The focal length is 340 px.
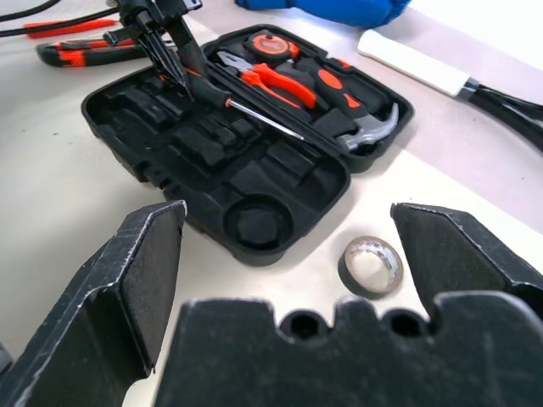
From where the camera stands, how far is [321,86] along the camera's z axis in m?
0.38

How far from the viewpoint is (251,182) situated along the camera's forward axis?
289 mm

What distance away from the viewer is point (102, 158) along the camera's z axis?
11.97 inches

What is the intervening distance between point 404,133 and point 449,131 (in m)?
0.06

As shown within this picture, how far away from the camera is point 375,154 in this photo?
32.4 cm

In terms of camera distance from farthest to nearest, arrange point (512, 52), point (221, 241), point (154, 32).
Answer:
point (512, 52)
point (154, 32)
point (221, 241)

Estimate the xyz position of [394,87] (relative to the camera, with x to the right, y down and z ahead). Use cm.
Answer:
(16.2, -14.5, 42.1)

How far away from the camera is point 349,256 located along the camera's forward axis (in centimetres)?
26.3

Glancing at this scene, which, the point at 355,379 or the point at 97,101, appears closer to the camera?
the point at 355,379

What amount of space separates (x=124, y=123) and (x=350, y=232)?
23.5 cm

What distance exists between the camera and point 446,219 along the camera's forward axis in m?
0.07

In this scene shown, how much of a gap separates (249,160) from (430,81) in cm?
28.0

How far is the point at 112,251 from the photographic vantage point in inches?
2.58

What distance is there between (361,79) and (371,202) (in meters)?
0.18

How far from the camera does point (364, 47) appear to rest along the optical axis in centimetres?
45.6

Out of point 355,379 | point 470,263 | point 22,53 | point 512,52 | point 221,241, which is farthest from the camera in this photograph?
point 512,52

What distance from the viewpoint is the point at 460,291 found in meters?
0.07

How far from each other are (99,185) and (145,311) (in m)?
0.25

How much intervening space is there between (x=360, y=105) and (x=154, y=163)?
22.5 centimetres

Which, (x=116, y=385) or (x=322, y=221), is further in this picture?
(x=322, y=221)

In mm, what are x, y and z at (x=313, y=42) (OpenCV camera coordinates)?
(65, -225, 468)

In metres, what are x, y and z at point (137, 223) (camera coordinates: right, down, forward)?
(-0.029, 0.005, 0.074)

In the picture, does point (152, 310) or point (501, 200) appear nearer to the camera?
point (152, 310)
